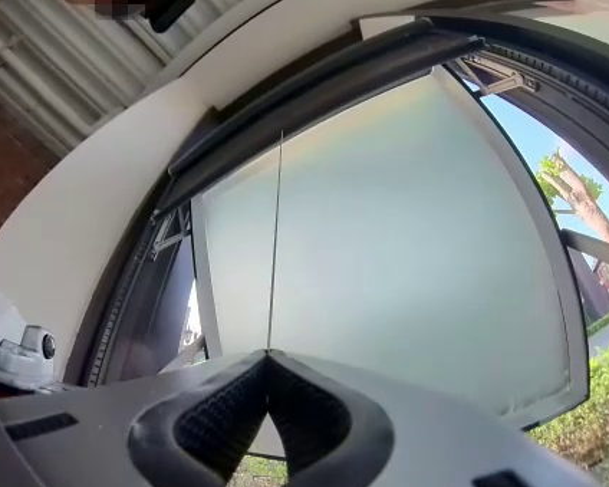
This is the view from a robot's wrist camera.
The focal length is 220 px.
the depth at point x=140, y=246? Tell me briefly. Answer: The depth of point x=140, y=246 is 416 mm.
By how much does the camera's distance to point x=240, y=311 exceed its distance to point x=111, y=348? Tell me briefly. Answer: The range offset of point x=240, y=311 beyond point x=111, y=348 is 237 mm.
Can you measure point x=437, y=364 to point x=239, y=61? Tell me briefly. Answer: The segment joining point x=437, y=364 and point x=239, y=61 has a length of 1409 mm.
